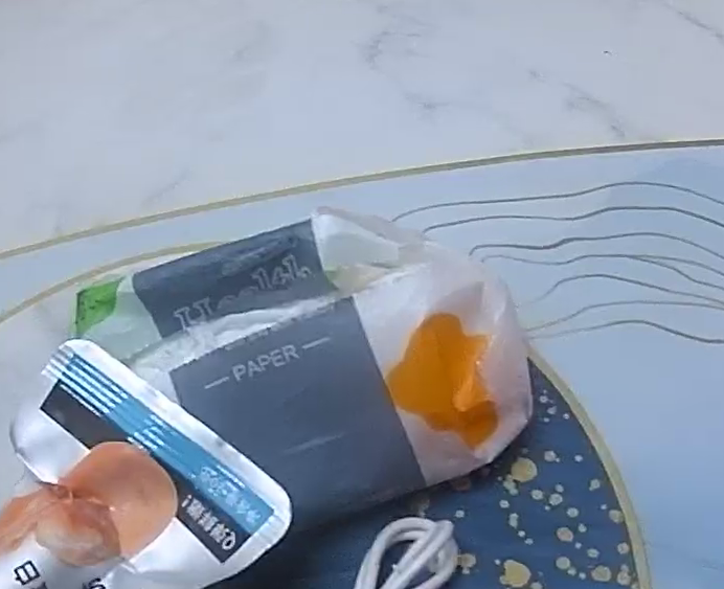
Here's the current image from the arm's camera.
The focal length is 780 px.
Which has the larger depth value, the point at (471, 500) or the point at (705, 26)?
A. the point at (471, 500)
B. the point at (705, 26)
B. the point at (705, 26)
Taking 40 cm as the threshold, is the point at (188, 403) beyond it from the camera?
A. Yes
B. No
B. No
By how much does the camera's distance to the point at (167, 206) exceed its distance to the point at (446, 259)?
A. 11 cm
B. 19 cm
A. 11 cm
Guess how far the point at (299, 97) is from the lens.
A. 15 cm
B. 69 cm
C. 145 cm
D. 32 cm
D. 32 cm
